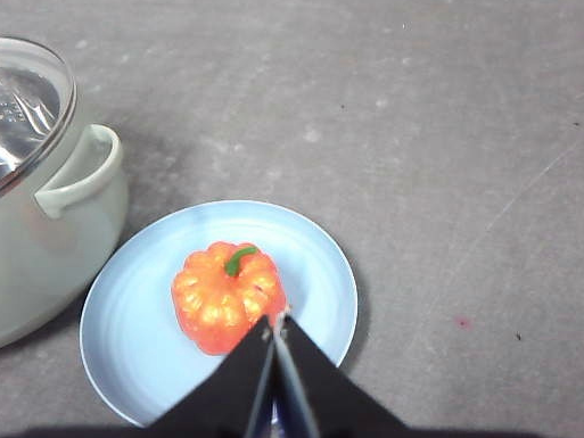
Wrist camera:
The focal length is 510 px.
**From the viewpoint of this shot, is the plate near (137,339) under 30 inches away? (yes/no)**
Yes

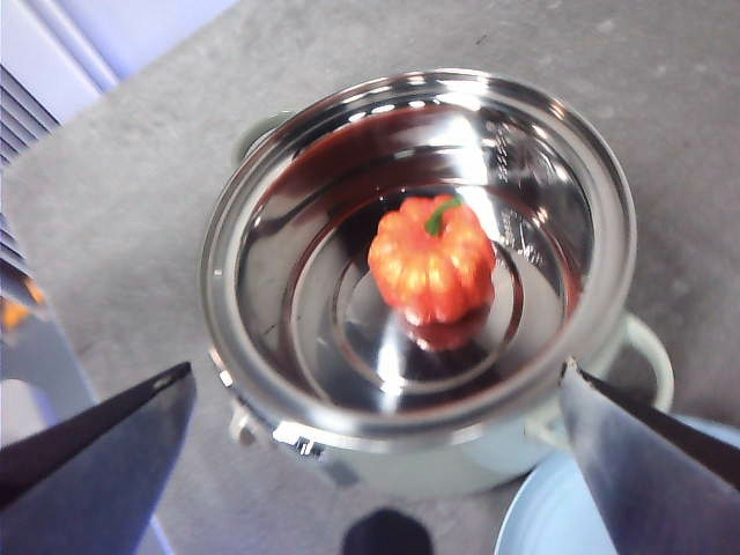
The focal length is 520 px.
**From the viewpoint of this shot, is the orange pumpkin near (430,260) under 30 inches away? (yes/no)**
Yes

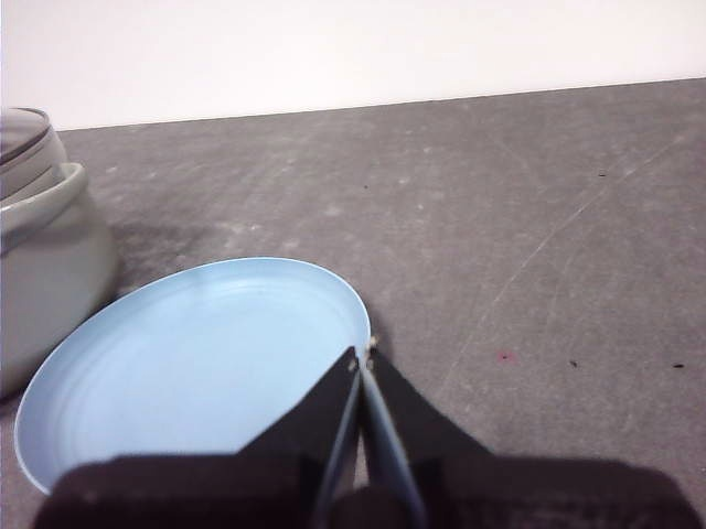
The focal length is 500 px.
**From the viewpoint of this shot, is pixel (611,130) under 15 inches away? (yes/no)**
No

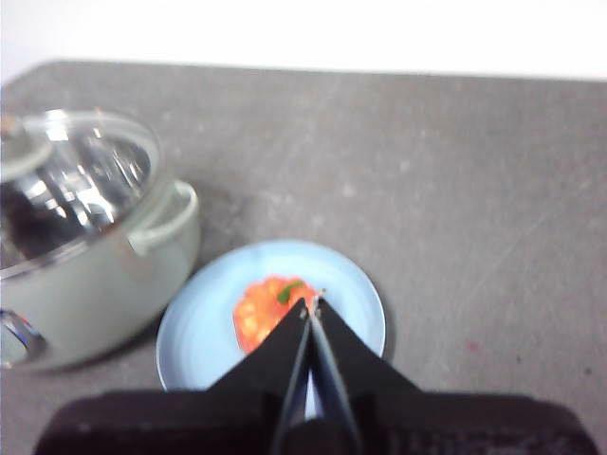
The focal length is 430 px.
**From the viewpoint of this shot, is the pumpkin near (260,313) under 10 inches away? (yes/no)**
No

